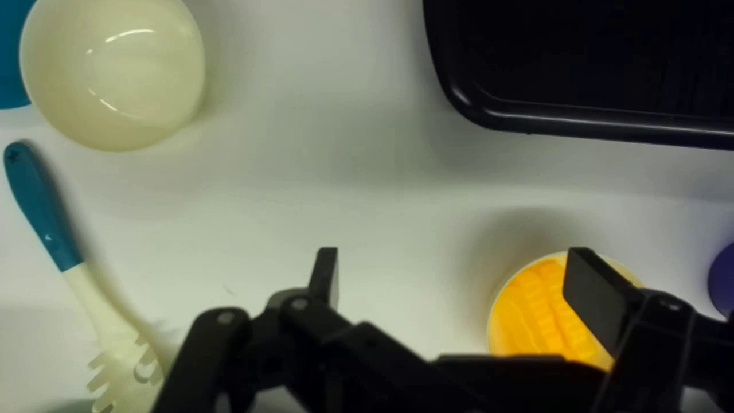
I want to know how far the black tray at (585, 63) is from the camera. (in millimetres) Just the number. 222
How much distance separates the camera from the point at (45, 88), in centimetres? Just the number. 19.5
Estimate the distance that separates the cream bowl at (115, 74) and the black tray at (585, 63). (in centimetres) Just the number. 24.2
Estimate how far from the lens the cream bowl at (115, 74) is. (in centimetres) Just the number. 21.2
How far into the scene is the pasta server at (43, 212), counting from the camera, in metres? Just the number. 0.220
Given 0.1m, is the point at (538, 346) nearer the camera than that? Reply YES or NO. NO
